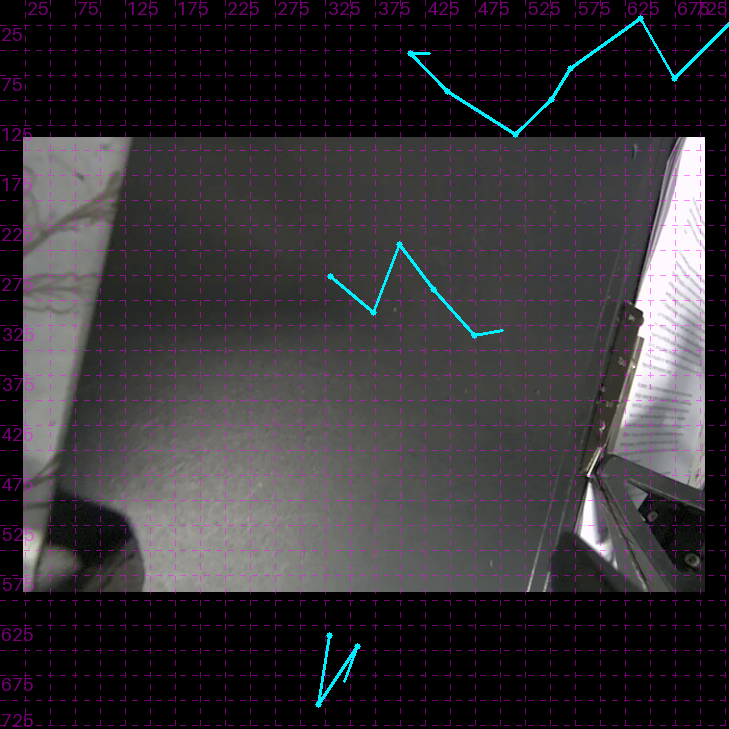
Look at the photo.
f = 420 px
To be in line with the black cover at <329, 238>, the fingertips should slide 3 millimeters left.
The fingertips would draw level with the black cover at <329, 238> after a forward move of 49 millimeters.
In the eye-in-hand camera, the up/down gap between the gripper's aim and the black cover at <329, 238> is 55 millimeters up.
